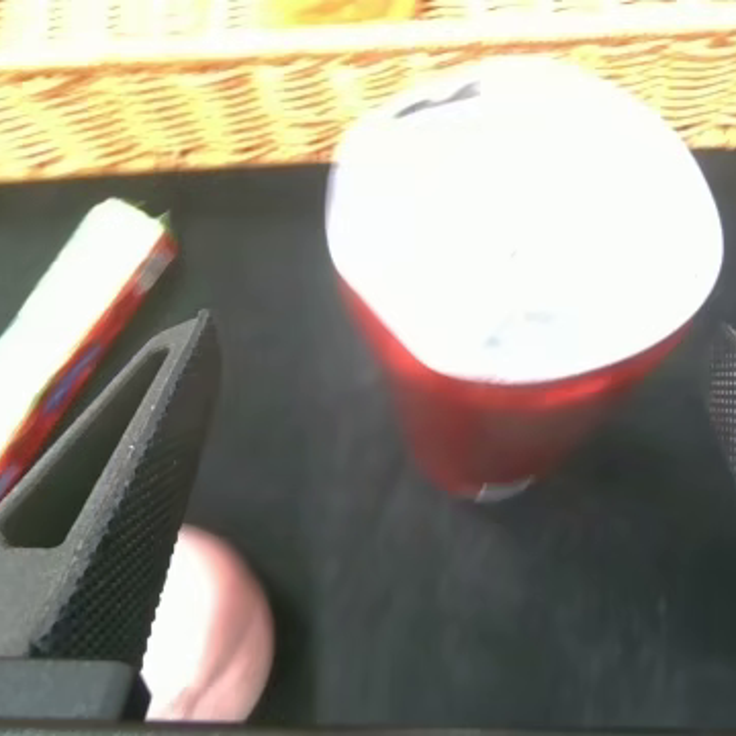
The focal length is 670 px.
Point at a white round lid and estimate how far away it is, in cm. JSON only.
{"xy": [526, 242], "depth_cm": 10.3}
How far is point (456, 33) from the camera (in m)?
0.205
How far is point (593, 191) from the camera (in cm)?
10.5
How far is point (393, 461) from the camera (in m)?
0.236
